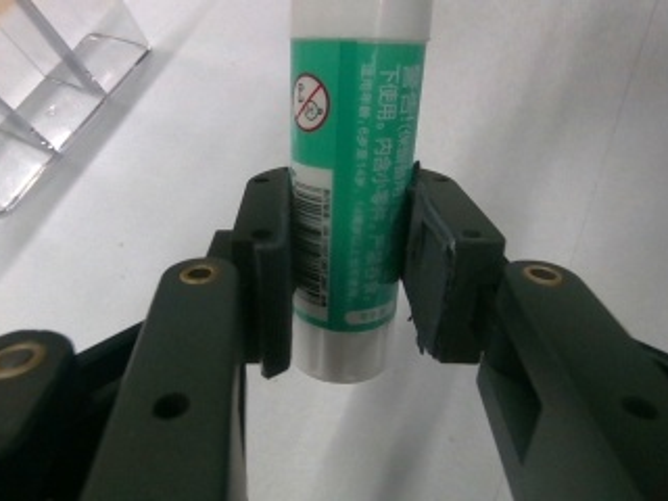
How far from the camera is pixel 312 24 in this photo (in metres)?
0.080

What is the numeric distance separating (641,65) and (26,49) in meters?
0.264

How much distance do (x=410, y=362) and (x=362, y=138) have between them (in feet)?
0.284

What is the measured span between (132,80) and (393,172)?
21.5 cm

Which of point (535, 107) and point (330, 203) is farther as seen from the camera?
point (535, 107)

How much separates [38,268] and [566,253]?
0.215m

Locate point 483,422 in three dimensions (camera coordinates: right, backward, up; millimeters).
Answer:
(44, -135, -51)

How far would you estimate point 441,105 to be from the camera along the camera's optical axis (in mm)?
194

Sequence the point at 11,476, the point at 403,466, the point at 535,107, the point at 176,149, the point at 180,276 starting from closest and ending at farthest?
the point at 11,476 < the point at 180,276 < the point at 403,466 < the point at 535,107 < the point at 176,149

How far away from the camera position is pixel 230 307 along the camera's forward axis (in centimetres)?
6.5

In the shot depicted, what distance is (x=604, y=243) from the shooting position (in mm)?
153

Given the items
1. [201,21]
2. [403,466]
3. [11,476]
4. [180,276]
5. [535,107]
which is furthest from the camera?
[201,21]

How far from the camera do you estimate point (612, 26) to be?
197 mm

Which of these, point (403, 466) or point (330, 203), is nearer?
point (330, 203)

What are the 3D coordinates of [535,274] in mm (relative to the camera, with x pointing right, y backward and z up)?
(33, -76, -4)

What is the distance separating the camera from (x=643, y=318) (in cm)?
14.1

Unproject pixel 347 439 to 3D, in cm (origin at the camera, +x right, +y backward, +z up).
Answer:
(0.4, -14.0, -5.8)

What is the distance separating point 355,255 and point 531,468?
48mm

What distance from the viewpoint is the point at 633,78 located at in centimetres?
18.2

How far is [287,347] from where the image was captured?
0.081 m

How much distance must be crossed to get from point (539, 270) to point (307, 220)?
4.5cm

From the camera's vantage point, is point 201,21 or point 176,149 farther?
point 201,21

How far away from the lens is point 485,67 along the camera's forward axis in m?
0.199
